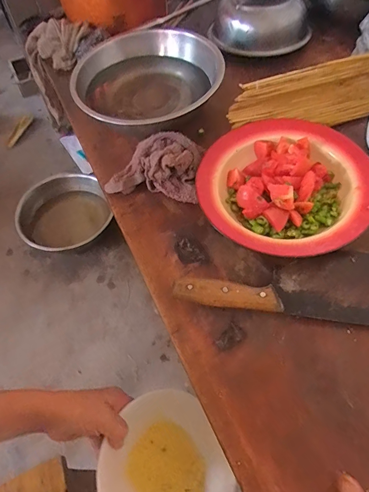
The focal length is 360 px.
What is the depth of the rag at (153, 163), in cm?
50.8
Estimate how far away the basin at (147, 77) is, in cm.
54.8
